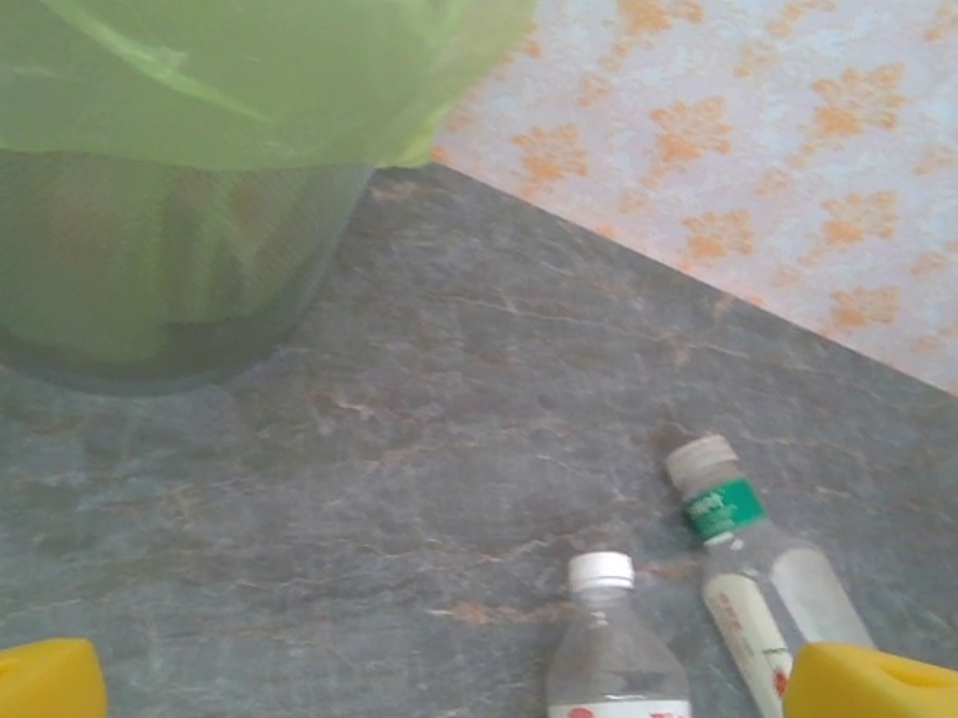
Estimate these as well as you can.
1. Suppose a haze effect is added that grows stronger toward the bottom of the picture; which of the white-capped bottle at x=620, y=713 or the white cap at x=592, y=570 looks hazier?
the white-capped bottle
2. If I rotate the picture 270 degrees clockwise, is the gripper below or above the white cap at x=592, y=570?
below
